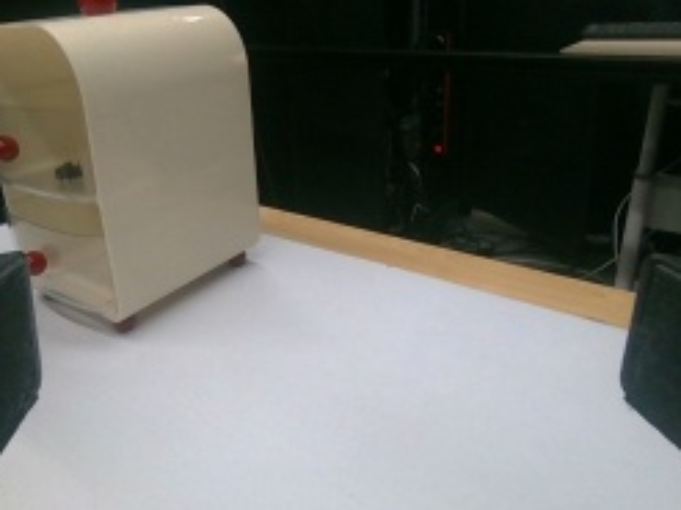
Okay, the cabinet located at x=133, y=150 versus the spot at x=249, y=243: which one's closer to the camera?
the cabinet located at x=133, y=150
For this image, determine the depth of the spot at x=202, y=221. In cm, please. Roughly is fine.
45 centimeters
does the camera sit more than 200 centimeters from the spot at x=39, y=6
no
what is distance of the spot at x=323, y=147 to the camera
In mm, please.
1718 millimeters
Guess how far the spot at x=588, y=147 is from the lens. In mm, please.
1937 millimeters
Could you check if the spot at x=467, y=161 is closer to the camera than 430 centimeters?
yes
